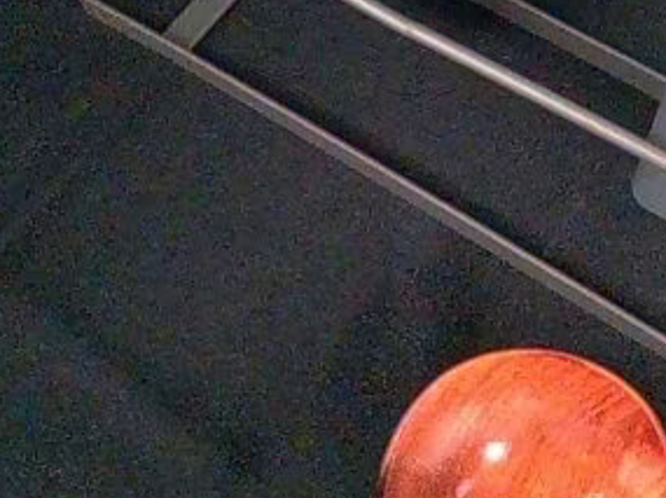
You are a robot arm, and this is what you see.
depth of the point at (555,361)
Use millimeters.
Approx. 187 millimeters.
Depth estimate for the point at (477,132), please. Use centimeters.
Approx. 23.9 centimeters.
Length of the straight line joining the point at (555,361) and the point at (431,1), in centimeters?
Approx. 11.8 centimeters.
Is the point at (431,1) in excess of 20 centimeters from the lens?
Yep.
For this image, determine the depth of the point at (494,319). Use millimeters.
Approx. 220 millimeters.
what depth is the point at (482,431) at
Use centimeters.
Approx. 19.4 centimeters.
